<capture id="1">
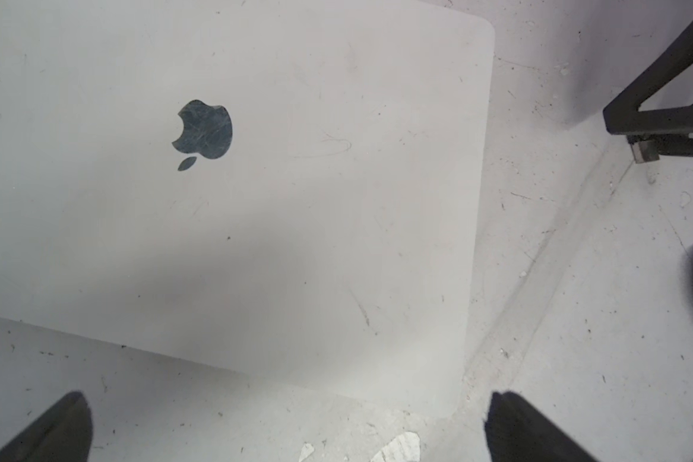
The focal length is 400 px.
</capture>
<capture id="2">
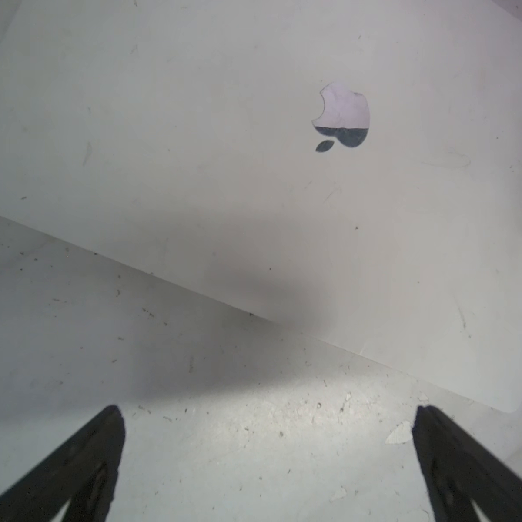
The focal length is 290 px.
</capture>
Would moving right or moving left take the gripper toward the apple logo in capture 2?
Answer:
right
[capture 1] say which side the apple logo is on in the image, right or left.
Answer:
left
